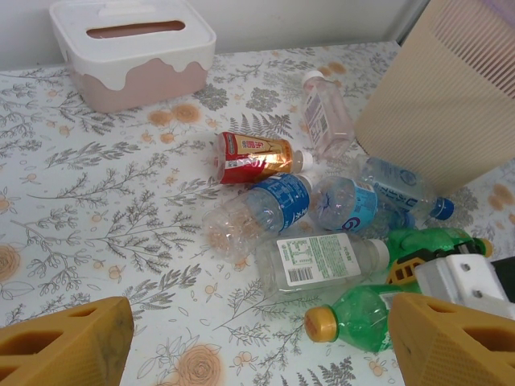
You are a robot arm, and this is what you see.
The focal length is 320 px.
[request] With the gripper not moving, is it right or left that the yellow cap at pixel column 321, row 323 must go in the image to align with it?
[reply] left
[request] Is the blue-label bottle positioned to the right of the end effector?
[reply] yes
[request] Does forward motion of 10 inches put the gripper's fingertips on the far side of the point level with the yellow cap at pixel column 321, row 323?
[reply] yes
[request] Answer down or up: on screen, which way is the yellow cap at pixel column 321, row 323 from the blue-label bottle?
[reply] down
